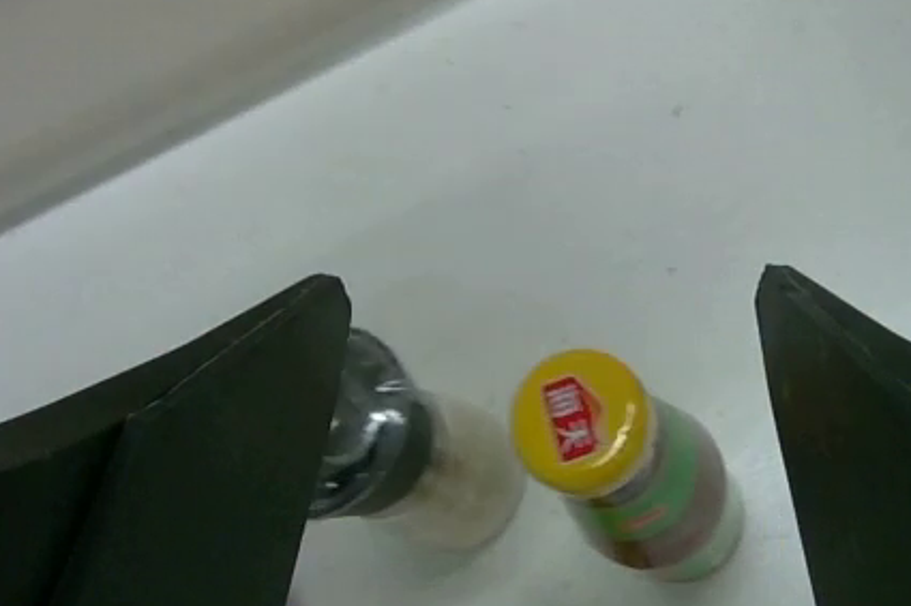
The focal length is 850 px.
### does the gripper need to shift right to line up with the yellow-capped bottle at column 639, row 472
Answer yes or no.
yes

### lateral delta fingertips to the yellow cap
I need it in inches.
right 0.2 in

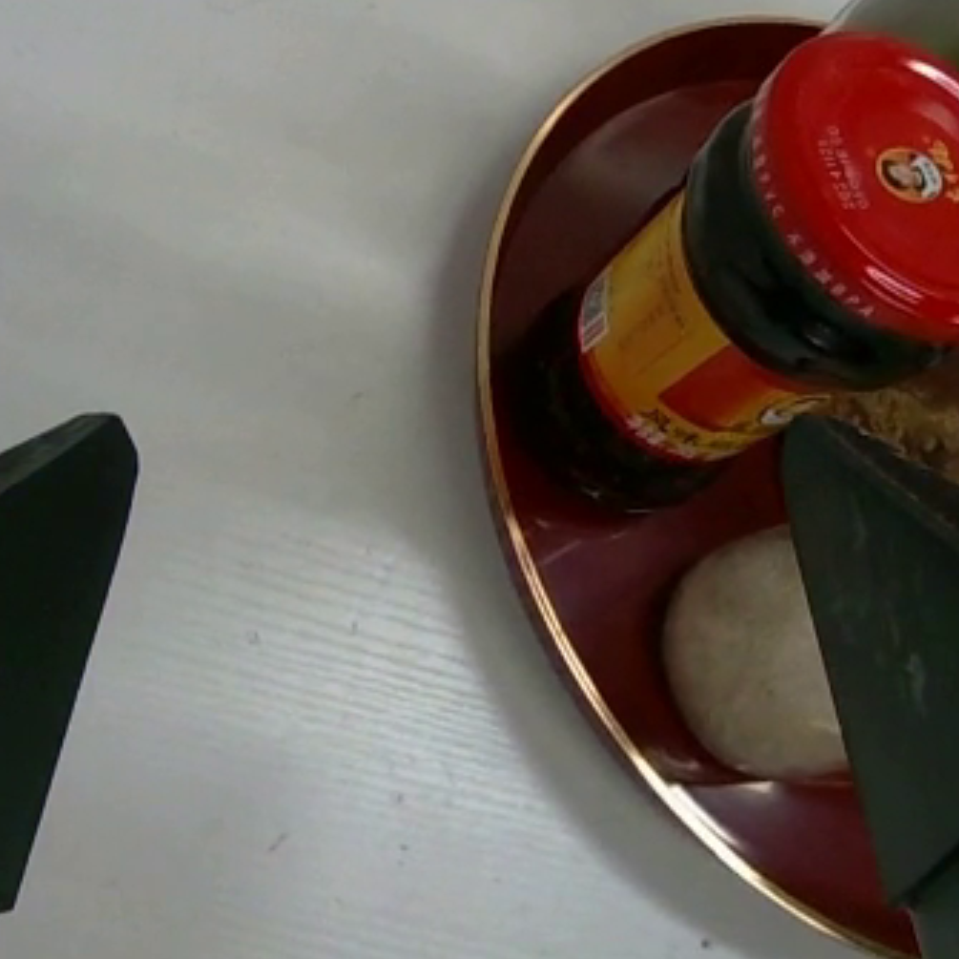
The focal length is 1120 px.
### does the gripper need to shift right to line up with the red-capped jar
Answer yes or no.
yes

